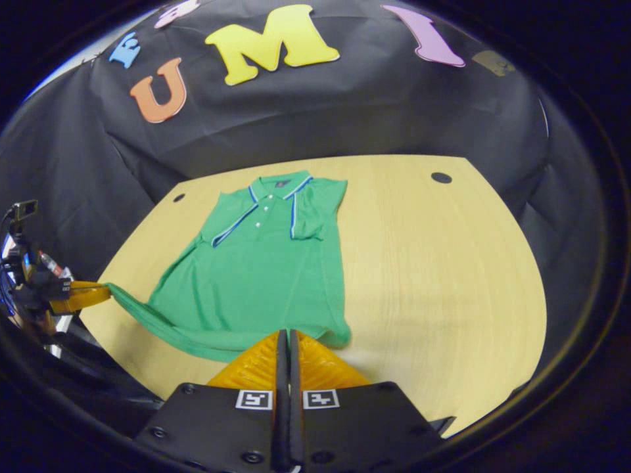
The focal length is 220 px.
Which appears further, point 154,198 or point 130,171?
point 154,198

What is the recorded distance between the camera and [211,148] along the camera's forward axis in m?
0.63

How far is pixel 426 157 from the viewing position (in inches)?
21.17

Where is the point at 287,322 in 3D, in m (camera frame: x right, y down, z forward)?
(-0.035, 0.133, 0.265)

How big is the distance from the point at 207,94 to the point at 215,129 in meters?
0.15

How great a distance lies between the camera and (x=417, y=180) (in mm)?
457

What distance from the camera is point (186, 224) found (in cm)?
49.8

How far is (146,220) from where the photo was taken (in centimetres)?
59.1

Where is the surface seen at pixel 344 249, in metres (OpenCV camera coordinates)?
(0.048, 0.024, 0.346)

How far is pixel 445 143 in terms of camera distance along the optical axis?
0.49 meters

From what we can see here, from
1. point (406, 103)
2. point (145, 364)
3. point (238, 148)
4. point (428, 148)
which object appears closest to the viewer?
point (145, 364)

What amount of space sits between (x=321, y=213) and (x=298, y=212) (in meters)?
0.05

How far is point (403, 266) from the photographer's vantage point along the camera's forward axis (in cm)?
30.0

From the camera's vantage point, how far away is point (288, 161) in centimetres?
65.5

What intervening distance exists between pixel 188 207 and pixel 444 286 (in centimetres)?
68.8

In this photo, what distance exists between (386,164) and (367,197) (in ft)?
0.61

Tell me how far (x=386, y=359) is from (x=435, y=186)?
1.393 feet

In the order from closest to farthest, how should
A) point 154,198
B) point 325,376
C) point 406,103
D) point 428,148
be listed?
point 325,376, point 406,103, point 428,148, point 154,198

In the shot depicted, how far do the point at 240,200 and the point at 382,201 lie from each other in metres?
0.35

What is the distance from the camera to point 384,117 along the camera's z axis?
476 millimetres

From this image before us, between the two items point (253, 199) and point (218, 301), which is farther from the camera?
point (253, 199)

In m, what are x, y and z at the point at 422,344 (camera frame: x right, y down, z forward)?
(0.141, 0.149, 0.206)
